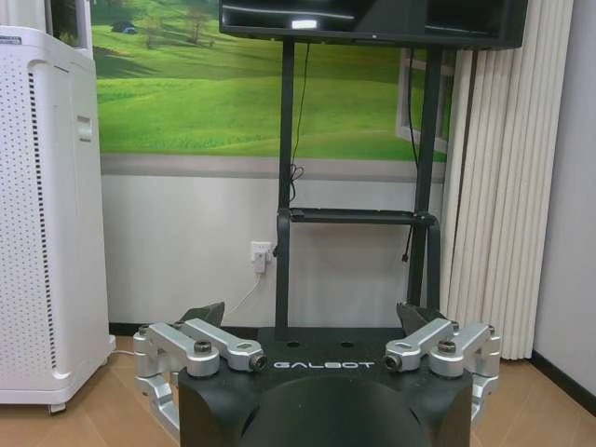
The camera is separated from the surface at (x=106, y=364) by 132.8 cm.
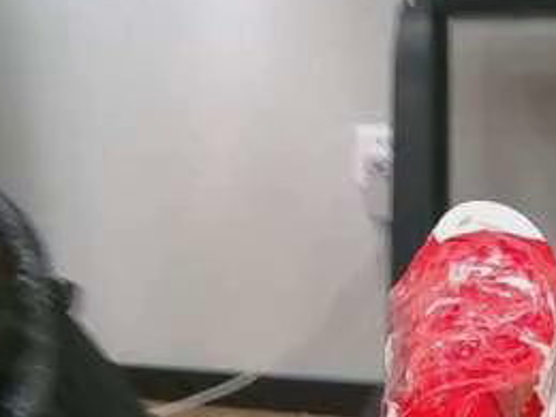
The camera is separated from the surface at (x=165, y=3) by 121.9 cm.
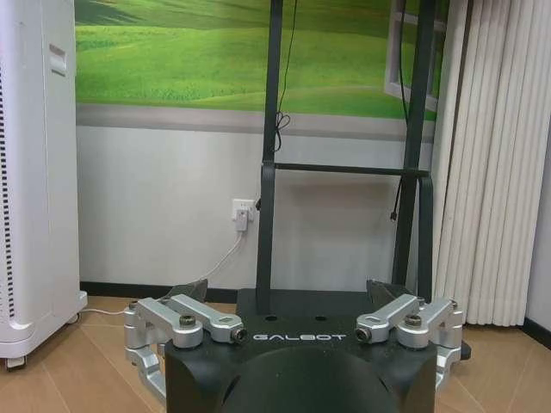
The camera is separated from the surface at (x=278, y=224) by 134.3 cm.
